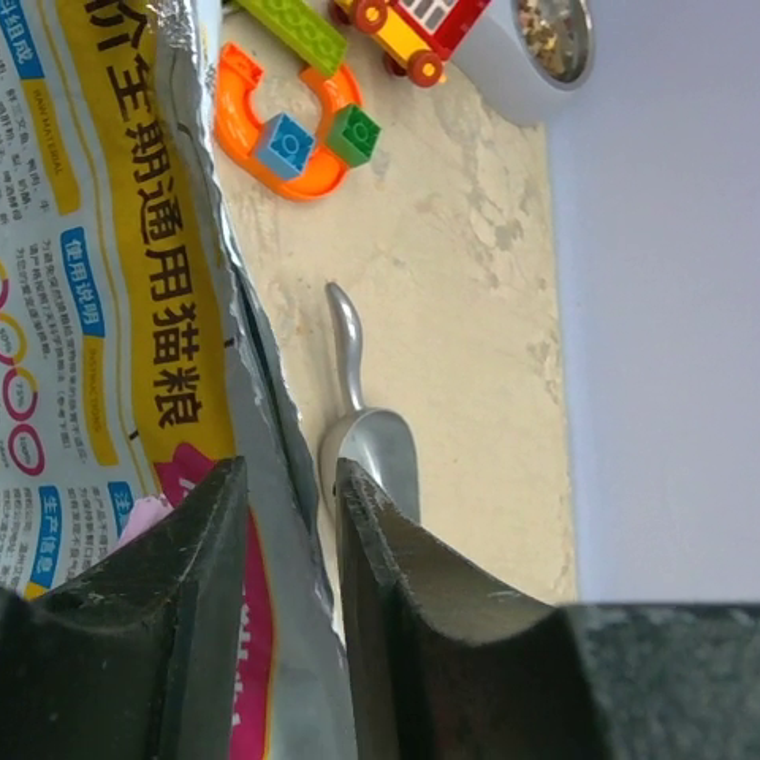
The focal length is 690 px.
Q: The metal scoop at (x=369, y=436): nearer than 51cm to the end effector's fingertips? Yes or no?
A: Yes.
